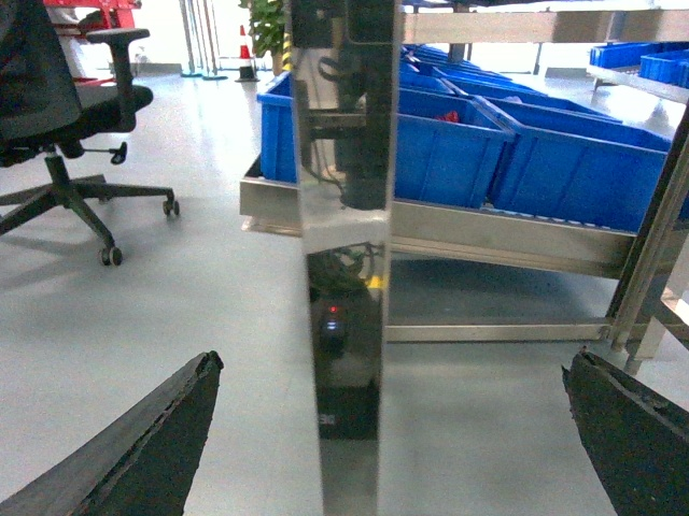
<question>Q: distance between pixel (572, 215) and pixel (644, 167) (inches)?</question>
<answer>roughly 6.1 inches</answer>
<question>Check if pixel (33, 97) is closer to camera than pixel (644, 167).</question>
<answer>no</answer>
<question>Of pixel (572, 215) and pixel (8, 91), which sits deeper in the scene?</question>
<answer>pixel (8, 91)</answer>
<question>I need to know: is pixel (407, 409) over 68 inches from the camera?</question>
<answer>no</answer>
